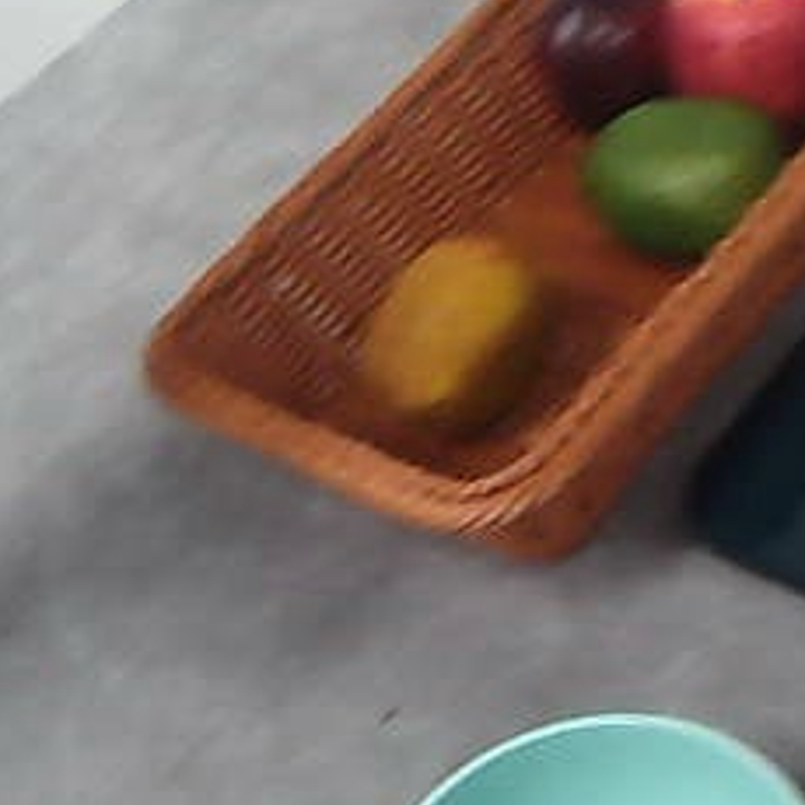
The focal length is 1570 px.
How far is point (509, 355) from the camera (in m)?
0.52
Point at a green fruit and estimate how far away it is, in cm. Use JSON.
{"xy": [677, 166], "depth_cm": 52.6}
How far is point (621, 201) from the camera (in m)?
0.54
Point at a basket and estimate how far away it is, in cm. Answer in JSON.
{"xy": [467, 148], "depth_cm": 61.1}
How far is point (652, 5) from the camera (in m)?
0.57
